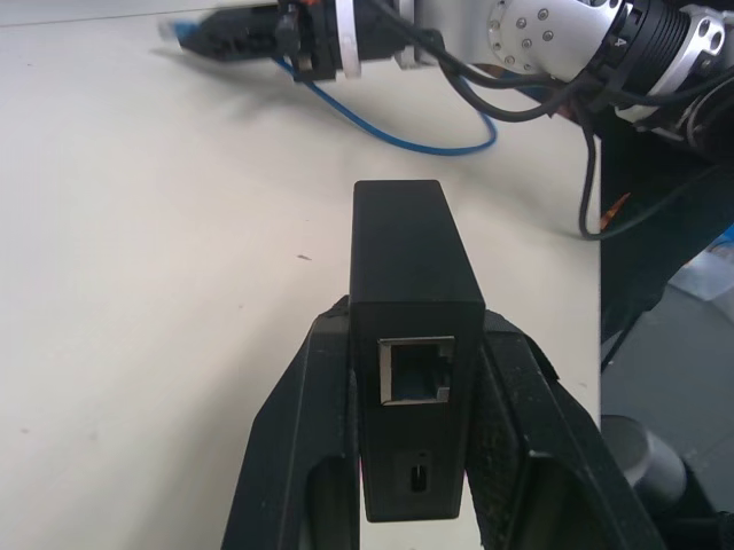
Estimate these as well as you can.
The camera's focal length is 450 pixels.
Is the surface at x=381, y=471 or is the surface at x=694, y=71 the farther one from the camera?
A) the surface at x=381, y=471
B) the surface at x=694, y=71
B
Compute the depth of the surface at x=422, y=230 in camera coordinates.
A) 0.044 metres
B) 0.089 metres
B
Depth reading at the surface at x=288, y=395?
A) 0.066 metres
B) 0.119 metres
C) 0.037 metres
A
